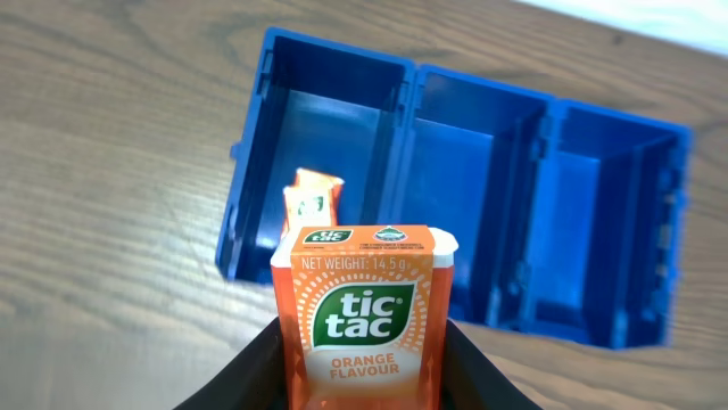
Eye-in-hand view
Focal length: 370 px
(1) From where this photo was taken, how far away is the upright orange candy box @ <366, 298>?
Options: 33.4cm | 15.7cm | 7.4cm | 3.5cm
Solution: 7.4cm
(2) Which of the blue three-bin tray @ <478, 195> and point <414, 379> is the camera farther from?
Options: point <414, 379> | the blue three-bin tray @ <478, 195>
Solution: the blue three-bin tray @ <478, 195>
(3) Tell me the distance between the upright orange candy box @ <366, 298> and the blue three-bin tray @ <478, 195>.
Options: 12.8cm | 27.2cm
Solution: 27.2cm
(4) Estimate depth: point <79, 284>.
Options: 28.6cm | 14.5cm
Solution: 28.6cm
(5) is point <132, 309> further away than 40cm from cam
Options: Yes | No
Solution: No
